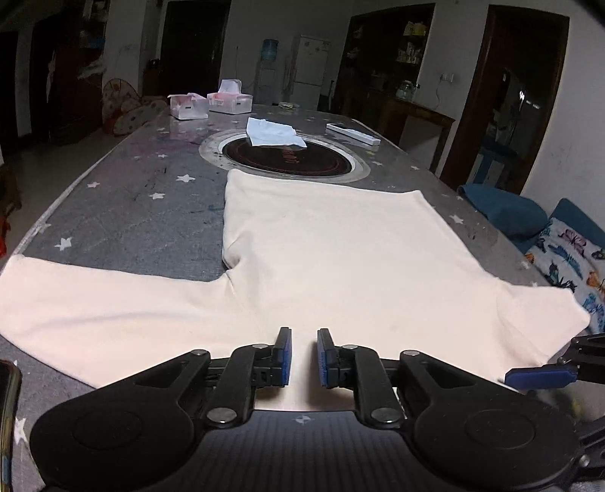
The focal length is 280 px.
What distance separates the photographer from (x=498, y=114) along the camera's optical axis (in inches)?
99.91

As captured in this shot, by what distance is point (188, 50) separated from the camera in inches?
126.14

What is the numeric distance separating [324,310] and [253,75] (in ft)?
16.058

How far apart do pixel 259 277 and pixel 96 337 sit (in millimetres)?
124

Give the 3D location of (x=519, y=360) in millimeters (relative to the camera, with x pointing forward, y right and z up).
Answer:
(179, 185, -81)

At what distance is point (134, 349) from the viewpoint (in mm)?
142

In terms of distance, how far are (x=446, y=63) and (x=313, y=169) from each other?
271.6 cm

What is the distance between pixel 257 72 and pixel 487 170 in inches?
147.66

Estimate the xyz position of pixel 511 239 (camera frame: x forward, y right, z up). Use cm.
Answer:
(115.5, 106.8, 13.9)

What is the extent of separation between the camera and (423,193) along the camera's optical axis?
452 millimetres

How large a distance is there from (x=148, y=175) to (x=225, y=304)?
27.6 centimetres

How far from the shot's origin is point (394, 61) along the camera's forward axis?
2.782 metres

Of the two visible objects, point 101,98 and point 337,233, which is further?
point 101,98

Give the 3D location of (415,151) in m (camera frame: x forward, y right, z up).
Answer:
(2.630, 1.175, 1.207)

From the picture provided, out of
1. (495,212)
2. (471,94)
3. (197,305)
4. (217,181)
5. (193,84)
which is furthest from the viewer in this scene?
(193,84)

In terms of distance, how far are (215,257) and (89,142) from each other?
351.9 cm

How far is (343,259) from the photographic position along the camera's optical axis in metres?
0.246

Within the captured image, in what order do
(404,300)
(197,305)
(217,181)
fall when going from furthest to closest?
1. (217,181)
2. (404,300)
3. (197,305)

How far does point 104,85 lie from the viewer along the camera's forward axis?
8.150 ft

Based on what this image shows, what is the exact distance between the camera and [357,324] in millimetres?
191

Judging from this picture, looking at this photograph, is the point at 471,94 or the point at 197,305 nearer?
the point at 197,305

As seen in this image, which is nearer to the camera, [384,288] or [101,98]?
[384,288]

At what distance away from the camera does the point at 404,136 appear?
2789 mm
